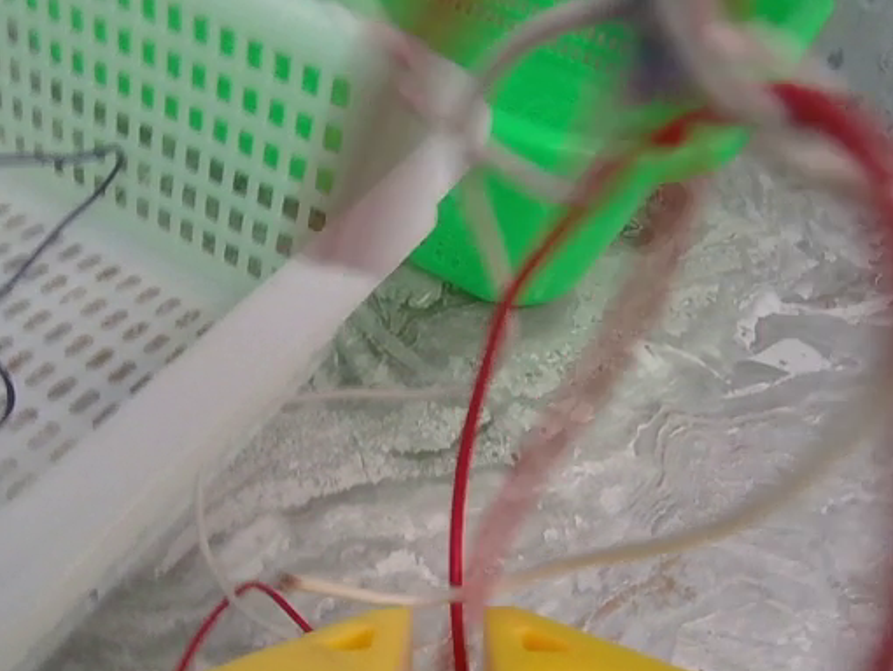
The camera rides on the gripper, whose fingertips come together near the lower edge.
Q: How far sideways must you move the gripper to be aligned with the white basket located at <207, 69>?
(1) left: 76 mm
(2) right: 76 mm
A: 1
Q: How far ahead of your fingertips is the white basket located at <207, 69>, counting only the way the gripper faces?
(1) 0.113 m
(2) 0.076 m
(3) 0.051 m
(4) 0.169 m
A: 4
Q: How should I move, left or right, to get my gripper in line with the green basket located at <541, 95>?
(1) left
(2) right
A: 2
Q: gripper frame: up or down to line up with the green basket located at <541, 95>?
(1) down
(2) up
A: 2
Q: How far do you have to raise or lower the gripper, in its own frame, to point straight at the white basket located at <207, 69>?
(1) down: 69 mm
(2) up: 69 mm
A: 2
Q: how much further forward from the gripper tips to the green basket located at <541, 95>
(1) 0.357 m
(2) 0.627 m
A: 1
